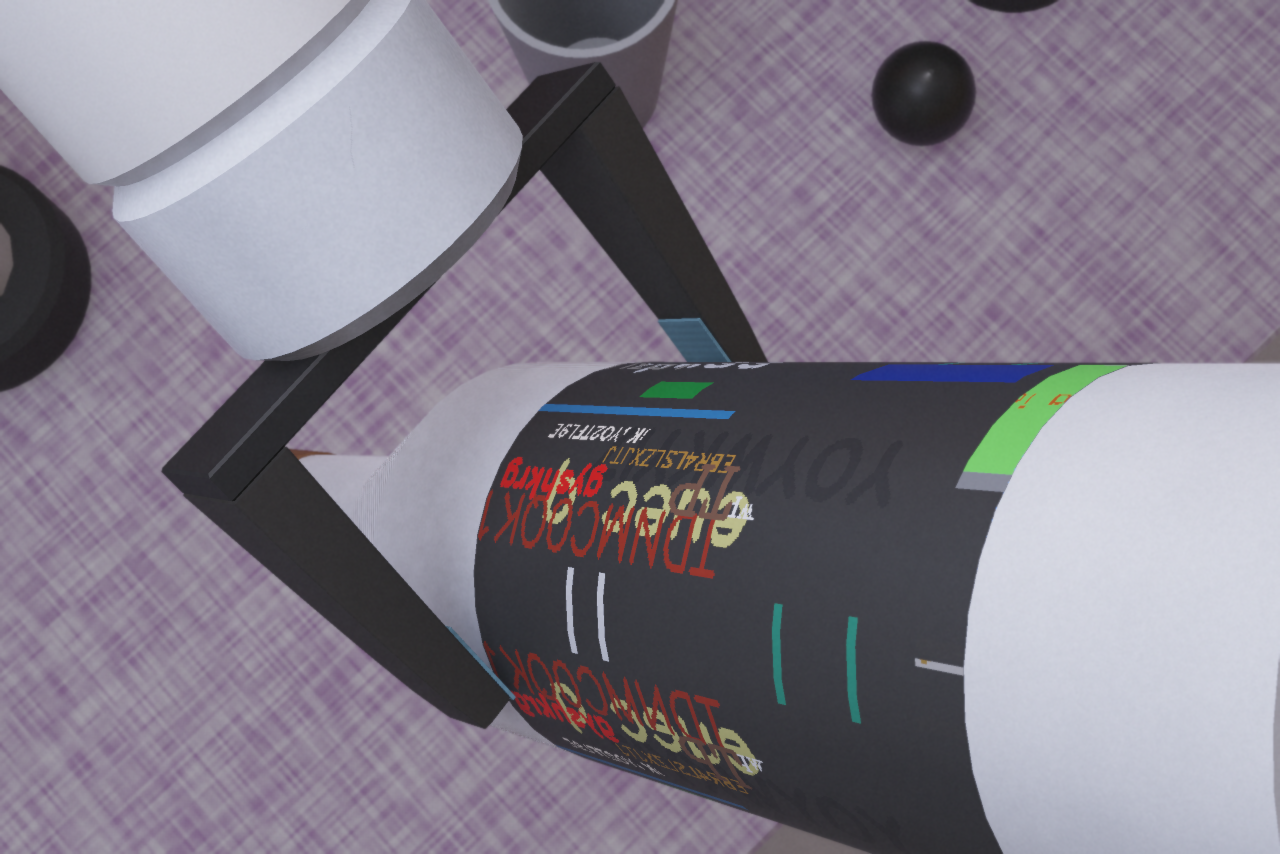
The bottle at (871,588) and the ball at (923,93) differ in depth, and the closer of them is the bottle.
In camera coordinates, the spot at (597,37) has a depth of 0.638 m.
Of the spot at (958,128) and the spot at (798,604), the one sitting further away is the spot at (958,128).
